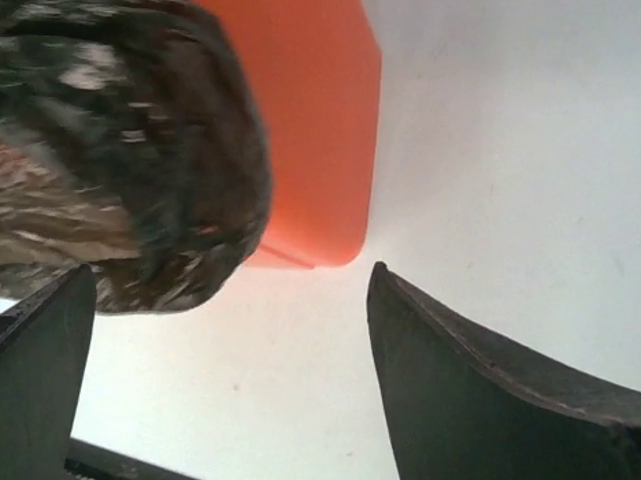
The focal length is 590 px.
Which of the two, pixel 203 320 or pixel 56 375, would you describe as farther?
pixel 203 320

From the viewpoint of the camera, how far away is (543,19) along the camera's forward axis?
1.730ft

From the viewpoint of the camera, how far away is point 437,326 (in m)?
0.11

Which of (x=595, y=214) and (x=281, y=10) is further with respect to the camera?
(x=595, y=214)

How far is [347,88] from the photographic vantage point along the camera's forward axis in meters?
0.45

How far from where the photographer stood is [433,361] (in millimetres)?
104

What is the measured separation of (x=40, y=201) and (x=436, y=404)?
131 millimetres

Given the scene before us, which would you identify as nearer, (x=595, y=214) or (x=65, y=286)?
(x=65, y=286)

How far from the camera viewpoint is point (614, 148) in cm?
48.7

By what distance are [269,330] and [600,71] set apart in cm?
35.2

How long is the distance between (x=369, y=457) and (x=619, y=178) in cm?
29.3

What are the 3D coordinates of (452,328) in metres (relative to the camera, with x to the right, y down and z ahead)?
(0.022, 0.015, 0.107)

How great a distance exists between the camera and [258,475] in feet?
1.72

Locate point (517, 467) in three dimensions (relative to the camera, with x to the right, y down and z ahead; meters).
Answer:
(0.023, 0.028, 0.077)

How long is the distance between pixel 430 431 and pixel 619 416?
1.72 inches

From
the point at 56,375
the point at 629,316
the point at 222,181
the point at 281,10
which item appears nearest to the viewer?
the point at 56,375

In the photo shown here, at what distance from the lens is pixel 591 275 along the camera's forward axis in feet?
1.56

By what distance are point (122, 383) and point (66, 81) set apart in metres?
0.50

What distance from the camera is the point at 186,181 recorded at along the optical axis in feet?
0.56

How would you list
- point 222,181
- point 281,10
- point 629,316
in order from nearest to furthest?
point 222,181
point 281,10
point 629,316

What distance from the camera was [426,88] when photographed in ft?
1.80

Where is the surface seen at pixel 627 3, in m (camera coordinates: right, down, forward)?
(0.247, -0.193, 0.507)

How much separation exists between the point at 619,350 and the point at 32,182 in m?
0.43
